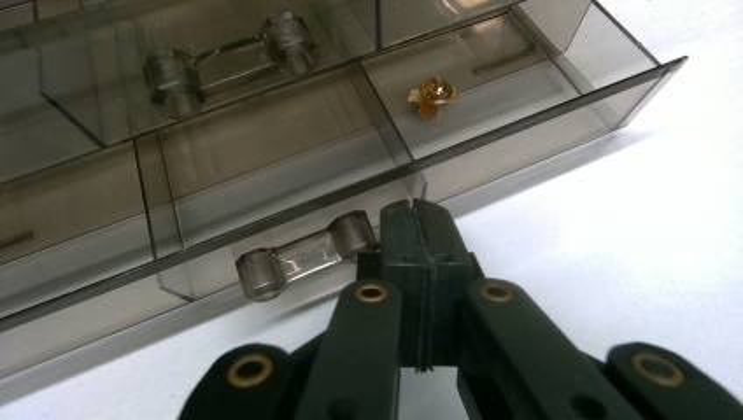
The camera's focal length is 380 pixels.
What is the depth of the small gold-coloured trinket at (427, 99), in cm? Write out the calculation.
Actual size ~ 1.6 cm
Opposite edges: (415, 110), (447, 83)
Apparent size = sqrt((447 - 415)**2 + (110 - 83)**2) = 42 px
Distance from the camera = focal length * actual size / apparent size = 380 * 1.6 / 42 = 14.5 cm
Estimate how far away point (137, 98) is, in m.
0.082
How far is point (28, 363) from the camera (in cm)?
10.2
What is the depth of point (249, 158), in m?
0.128
